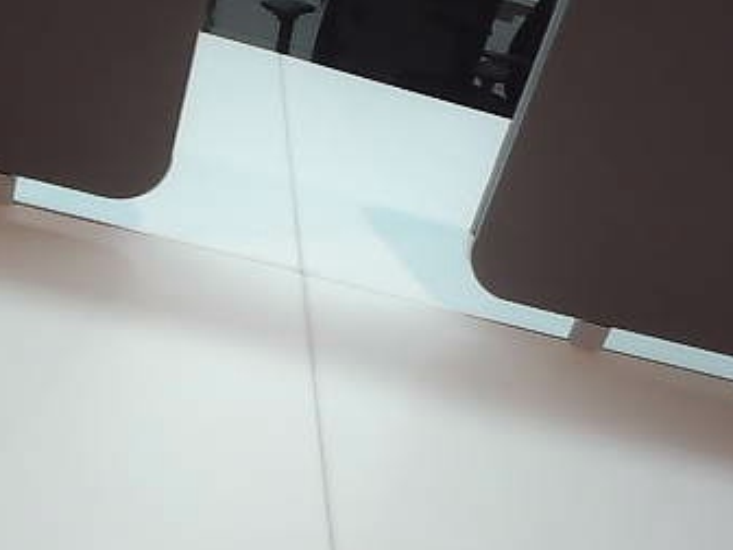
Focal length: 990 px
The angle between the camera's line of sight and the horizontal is 21 degrees.
